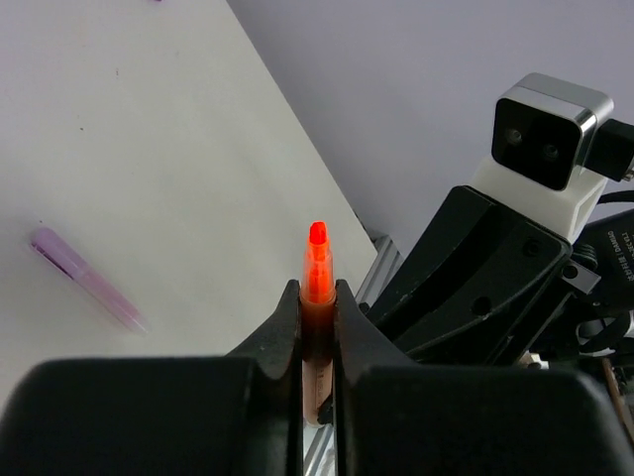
If columns are counted from the image's left edge, is the pink-lilac pen at 47,242's column number minus the orange pen at 318,295's positive or negative?
(1) negative (2) positive
1
To place a caption next to the pink-lilac pen at 47,242 outside the gap between the pink-lilac pen at 47,242 and the gripper, should it sit to the right or left of the pink-lilac pen at 47,242?
(1) left (2) right
1
If the orange pen at 318,295 and the pink-lilac pen at 47,242 were towed in a line straight toward the camera, would the orange pen at 318,295 be in front?
(1) no (2) yes
2
